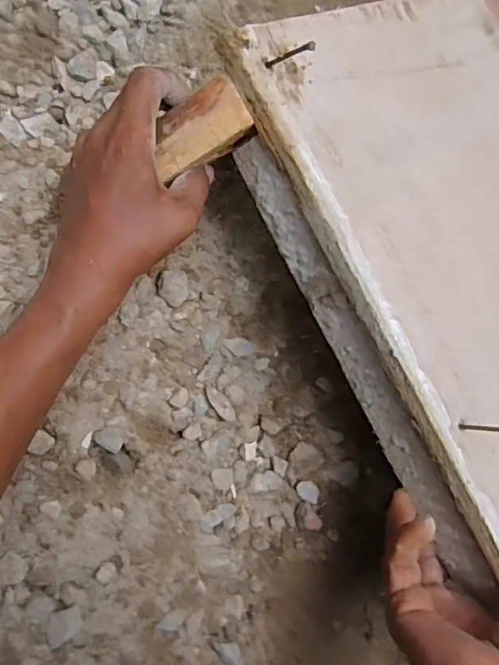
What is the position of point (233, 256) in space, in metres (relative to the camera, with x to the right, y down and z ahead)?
(-0.016, -0.062, 0.432)

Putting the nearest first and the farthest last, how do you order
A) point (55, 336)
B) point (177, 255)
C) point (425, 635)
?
point (55, 336) → point (425, 635) → point (177, 255)

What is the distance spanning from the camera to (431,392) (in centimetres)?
32.9

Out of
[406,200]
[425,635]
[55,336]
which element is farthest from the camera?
[406,200]

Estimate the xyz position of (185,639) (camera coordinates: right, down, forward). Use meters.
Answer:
(-0.048, 0.216, 0.385)

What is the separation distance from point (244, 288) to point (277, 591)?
23.0 cm

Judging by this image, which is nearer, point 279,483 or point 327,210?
point 327,210

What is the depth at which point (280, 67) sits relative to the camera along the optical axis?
319 mm

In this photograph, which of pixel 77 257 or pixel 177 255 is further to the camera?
pixel 177 255

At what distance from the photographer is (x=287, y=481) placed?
424mm

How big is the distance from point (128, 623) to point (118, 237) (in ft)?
0.894

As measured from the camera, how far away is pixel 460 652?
0.297 metres

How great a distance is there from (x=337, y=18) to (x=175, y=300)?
220 millimetres

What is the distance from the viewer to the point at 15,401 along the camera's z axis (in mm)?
254

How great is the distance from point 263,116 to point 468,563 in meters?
0.299

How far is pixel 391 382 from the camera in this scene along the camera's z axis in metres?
0.336

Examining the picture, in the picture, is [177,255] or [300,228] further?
[177,255]

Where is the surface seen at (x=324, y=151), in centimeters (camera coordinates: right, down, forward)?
(4.1, -10.8, 32.6)

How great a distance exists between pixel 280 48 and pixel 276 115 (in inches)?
1.90

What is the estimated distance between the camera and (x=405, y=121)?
375 millimetres

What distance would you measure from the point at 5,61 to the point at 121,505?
1.170 ft

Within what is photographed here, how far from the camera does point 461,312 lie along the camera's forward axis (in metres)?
0.359

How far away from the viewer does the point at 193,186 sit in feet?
1.072
